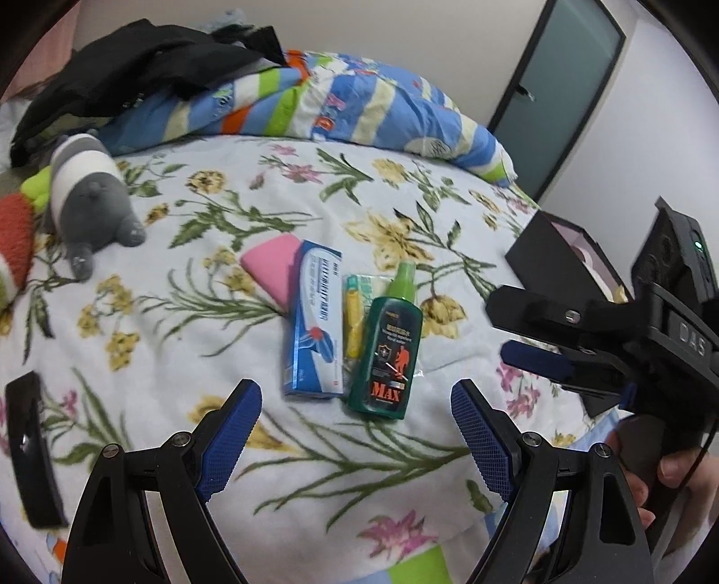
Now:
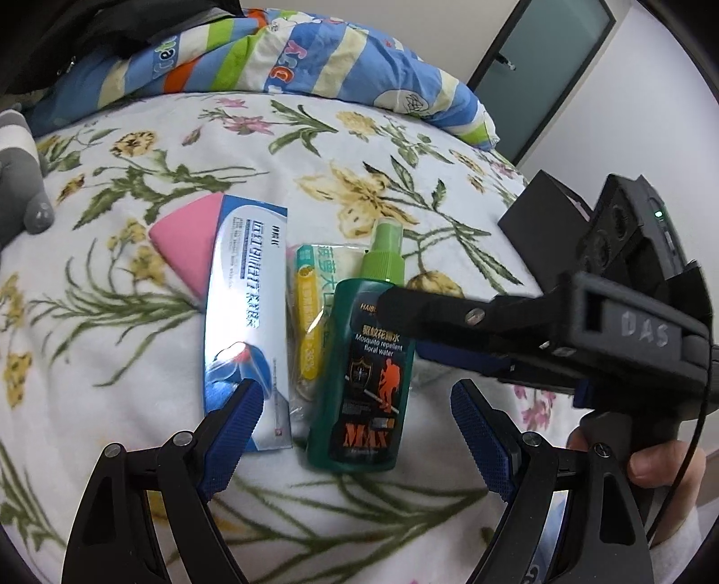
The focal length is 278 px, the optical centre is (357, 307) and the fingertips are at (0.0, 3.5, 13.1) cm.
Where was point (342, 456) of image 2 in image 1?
[370, 402]
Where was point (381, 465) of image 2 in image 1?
[395, 413]
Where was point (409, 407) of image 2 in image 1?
[415, 380]
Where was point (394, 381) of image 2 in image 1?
[405, 360]
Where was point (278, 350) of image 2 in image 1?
[337, 336]
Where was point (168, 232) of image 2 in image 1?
[255, 259]
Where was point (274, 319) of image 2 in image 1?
[335, 318]
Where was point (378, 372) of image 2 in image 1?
[395, 353]
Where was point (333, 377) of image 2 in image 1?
[367, 354]
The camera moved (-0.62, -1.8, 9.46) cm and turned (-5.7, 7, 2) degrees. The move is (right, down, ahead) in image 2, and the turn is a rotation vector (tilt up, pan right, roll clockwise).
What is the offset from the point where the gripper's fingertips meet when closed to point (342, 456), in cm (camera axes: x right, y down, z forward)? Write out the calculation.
Same point in image 1: (370, 402)
Lens distortion: too large to triangulate
Depth by eye ~ 11.7 cm
Right of the camera ~ -0.7 cm
Down from the camera ~ 7.0 cm
Offset = (right, down, depth) - fingertips = (-0.7, 7.0, 11.7) - (0.0, 3.5, 13.1) = (-0.7, 3.5, -1.4) cm
Is that point where the fingertips would close? no
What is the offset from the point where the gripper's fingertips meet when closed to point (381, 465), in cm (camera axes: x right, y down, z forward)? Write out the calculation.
Same point in image 1: (395, 413)
Lens distortion: too large to triangulate
Depth by eye ~ 12.4 cm
Right of the camera ~ 1.2 cm
Down from the camera ~ 8.0 cm
Offset = (right, down, depth) - fingertips = (1.2, 8.0, 12.4) - (0.0, 3.5, 13.1) = (1.2, 4.5, -0.7) cm
Is that point where the fingertips would close? no
